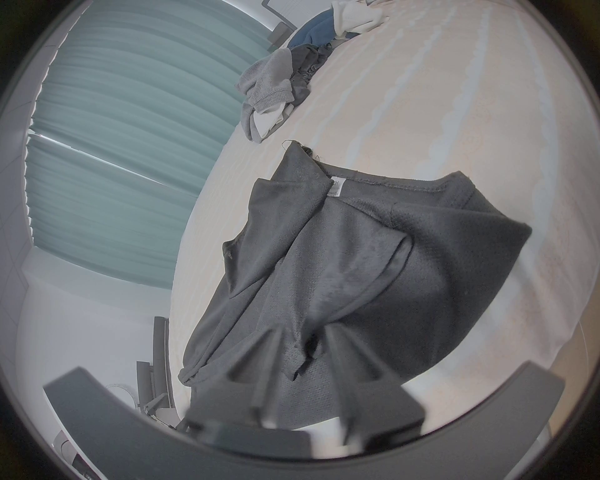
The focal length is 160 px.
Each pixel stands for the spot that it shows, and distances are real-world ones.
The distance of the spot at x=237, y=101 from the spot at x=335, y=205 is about 63.9 in.
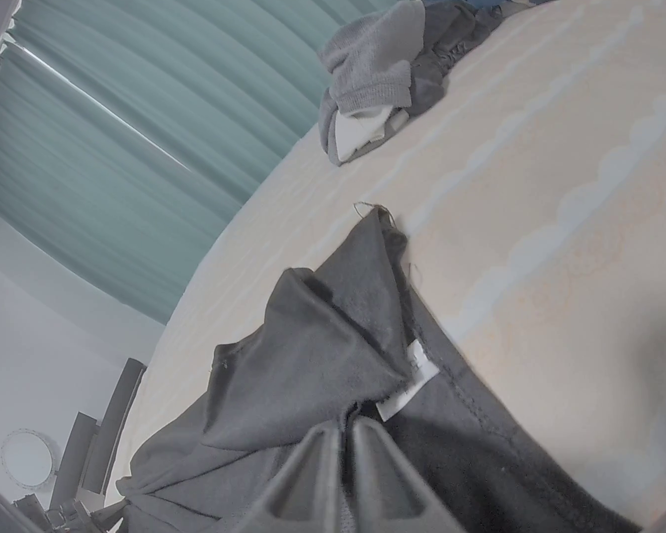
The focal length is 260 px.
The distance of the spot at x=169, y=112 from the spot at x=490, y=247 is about 71.3 in.
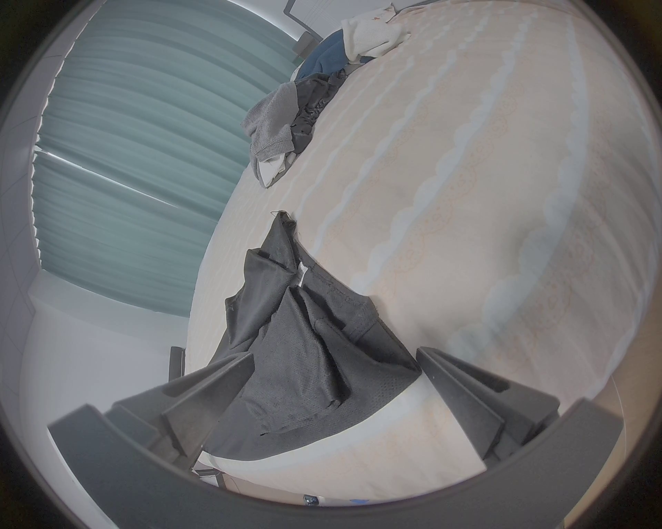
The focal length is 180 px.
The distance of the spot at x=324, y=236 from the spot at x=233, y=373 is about 5.5 in.
